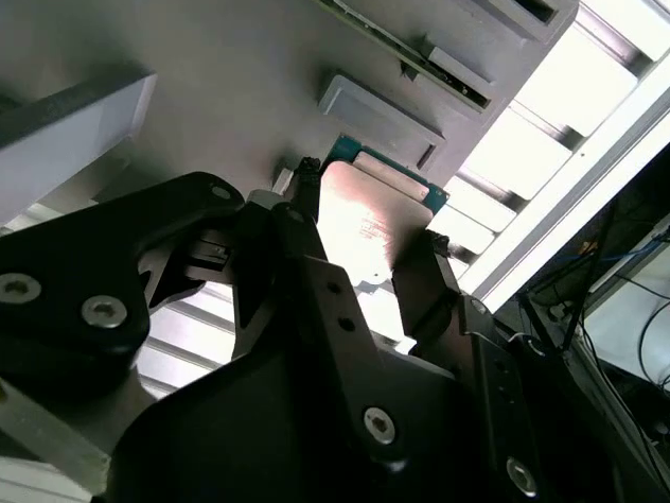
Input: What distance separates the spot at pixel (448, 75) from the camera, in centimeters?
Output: approximately 16.4 cm
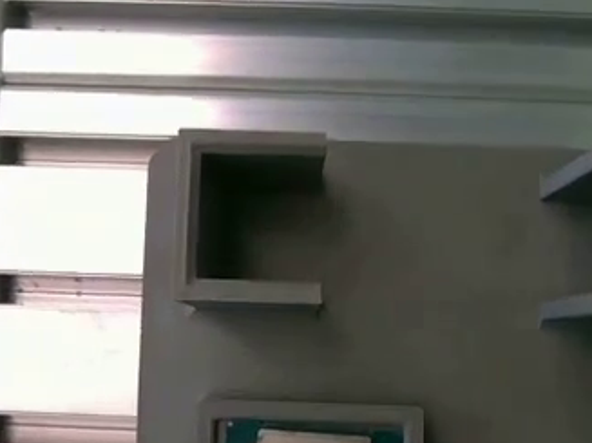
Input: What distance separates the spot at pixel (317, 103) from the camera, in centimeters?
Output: approximately 21.1 cm
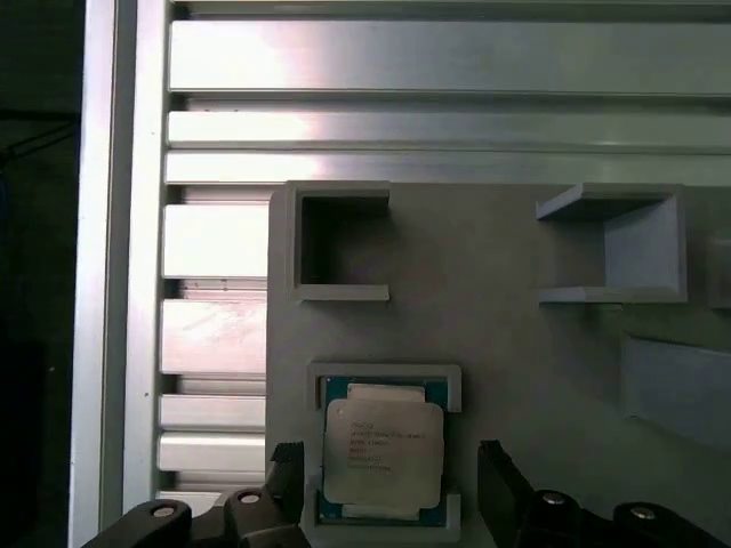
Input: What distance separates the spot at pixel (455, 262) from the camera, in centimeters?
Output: approximately 18.1 cm
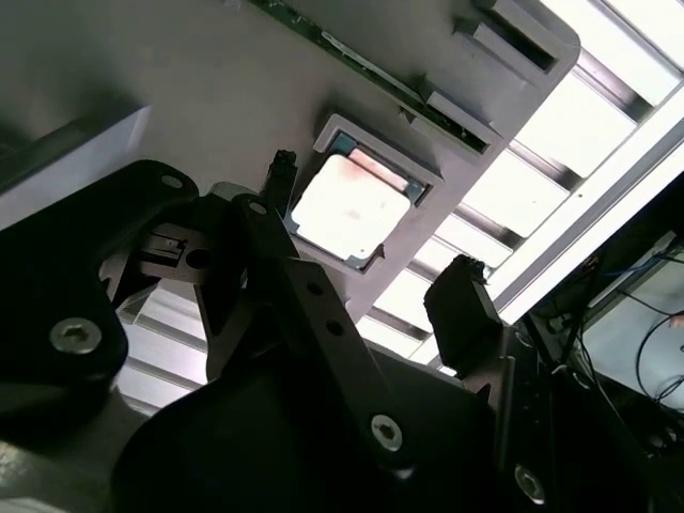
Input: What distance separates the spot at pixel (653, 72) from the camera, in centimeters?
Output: approximately 17.7 cm
